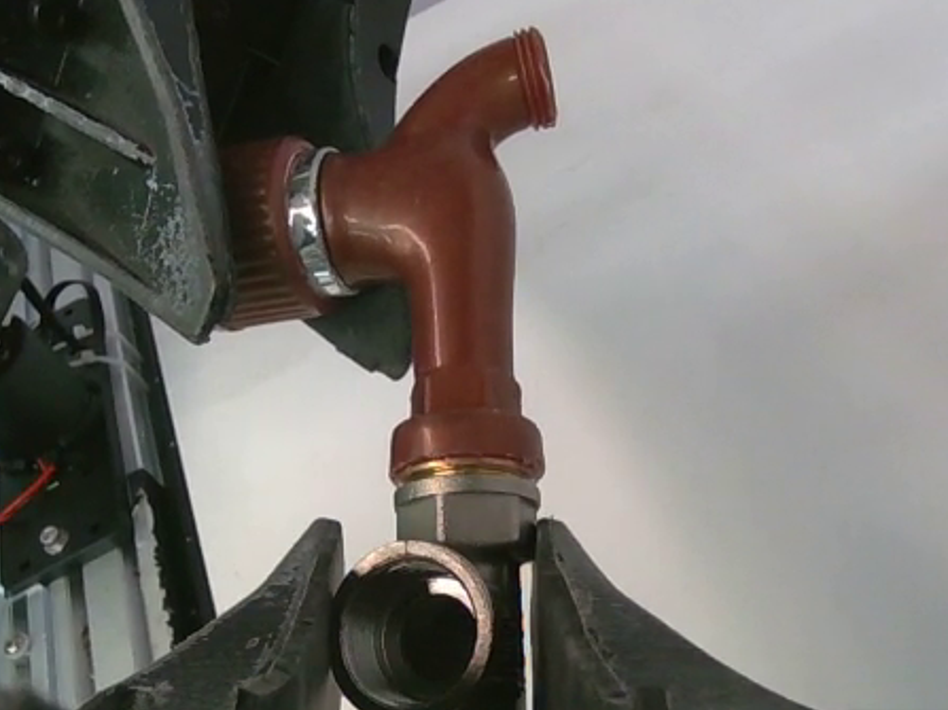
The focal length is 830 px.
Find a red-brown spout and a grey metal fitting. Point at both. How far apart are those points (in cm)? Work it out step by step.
Red-brown spout: pixel (418, 213), depth ≈ 15.3 cm
Grey metal fitting: pixel (461, 509), depth ≈ 13.7 cm
Difference across the image ≈ 5.4 cm
Depth difference = 15.3 - 13.7 = 1.6 cm
Total distance = √(difference across the image² + depth difference²) = √(5.4² + 1.6²) = 5.6 cm
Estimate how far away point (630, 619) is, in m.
0.099
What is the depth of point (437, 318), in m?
0.150
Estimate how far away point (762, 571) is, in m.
0.307
